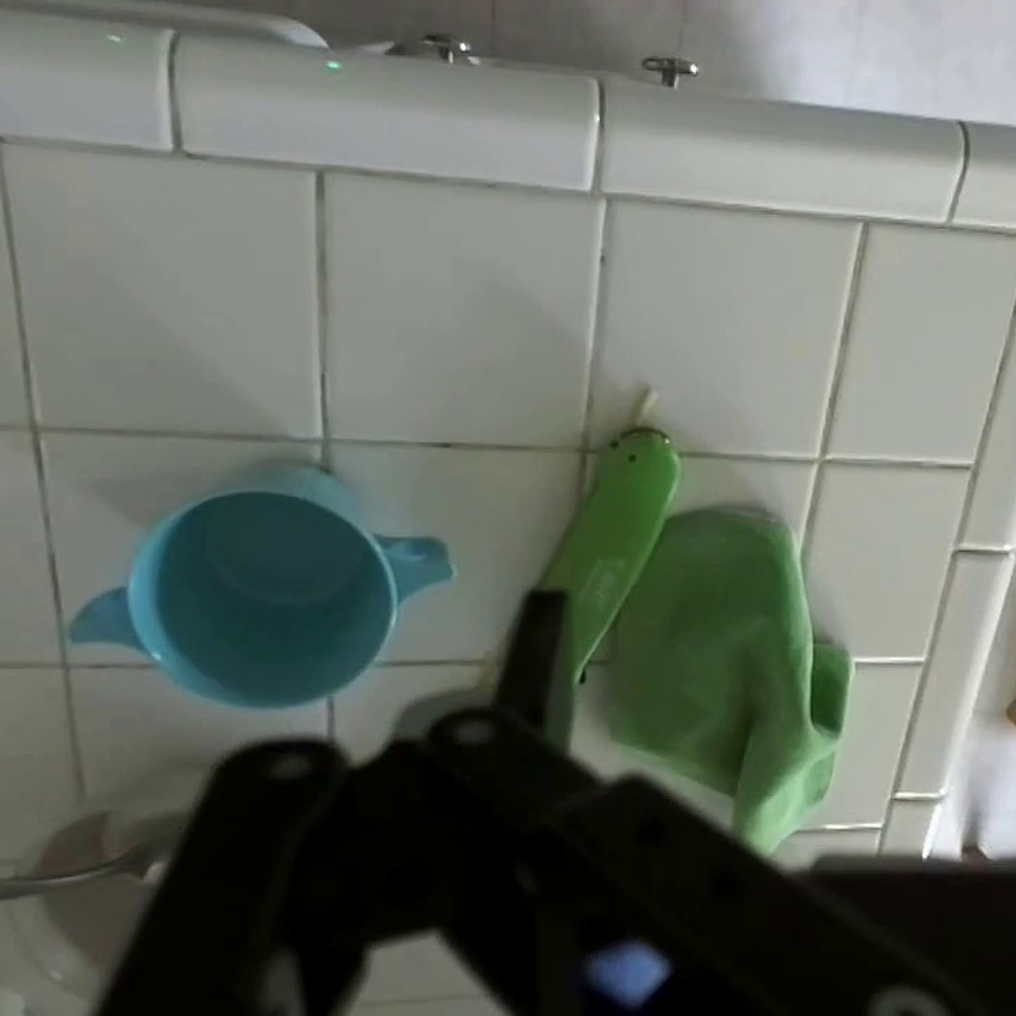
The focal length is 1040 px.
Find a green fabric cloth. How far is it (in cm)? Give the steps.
Position in the image: (726, 675)
Edges: (704, 784), (765, 517)
Size in pixels = √((765 − 704)² + (784 − 517)²) = 274 px
Actual size ≈ 13.9 cm
Depth = focal length × actual size ÷ size in pixels = 1040 × 13.9 ÷ 274 = 52.8 cm
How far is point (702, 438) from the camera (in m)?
0.471
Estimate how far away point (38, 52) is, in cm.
36.9
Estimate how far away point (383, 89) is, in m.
0.391
